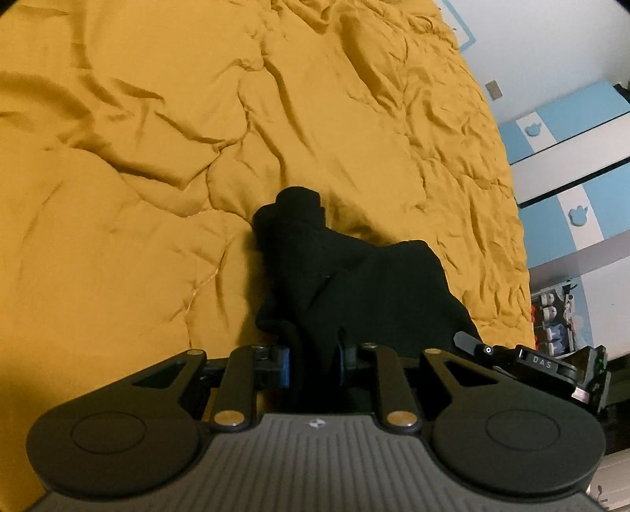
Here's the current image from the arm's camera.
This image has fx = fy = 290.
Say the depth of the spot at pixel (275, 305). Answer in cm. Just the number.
15.9

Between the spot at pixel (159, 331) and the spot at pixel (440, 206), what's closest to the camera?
spot at pixel (159, 331)

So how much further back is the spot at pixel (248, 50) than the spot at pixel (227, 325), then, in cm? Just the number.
10.6

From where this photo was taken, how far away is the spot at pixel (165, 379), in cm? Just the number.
8.0

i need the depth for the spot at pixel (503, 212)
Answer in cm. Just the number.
61.7

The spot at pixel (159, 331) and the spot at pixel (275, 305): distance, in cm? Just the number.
6.5

